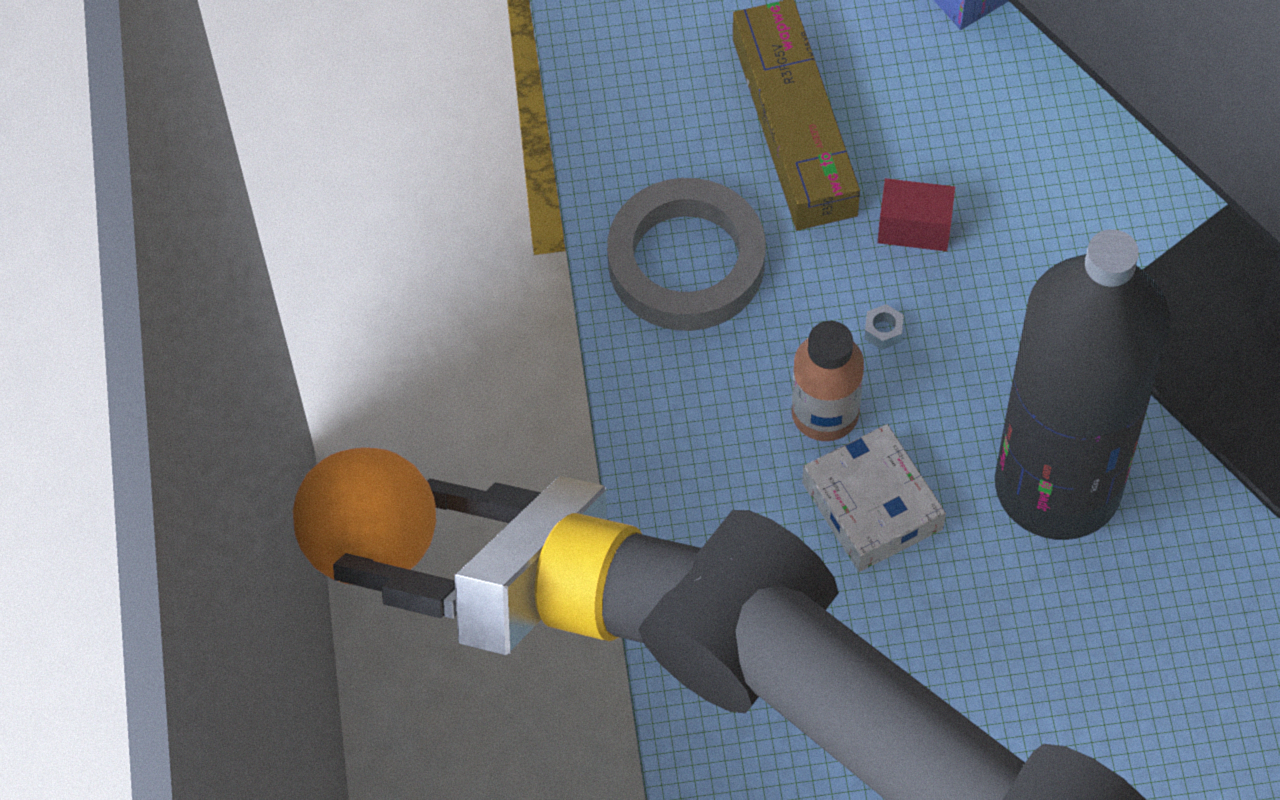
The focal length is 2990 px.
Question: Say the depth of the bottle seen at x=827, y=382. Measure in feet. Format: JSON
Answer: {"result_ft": 6.6}

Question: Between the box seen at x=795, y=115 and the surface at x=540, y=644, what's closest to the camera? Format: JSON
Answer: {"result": "box seen at x=795, y=115"}

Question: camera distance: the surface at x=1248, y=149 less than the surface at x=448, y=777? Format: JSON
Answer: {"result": true}

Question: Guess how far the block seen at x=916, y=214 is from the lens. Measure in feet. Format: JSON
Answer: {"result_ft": 6.9}

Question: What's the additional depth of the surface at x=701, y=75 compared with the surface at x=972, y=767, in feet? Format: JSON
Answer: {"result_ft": 2.4}

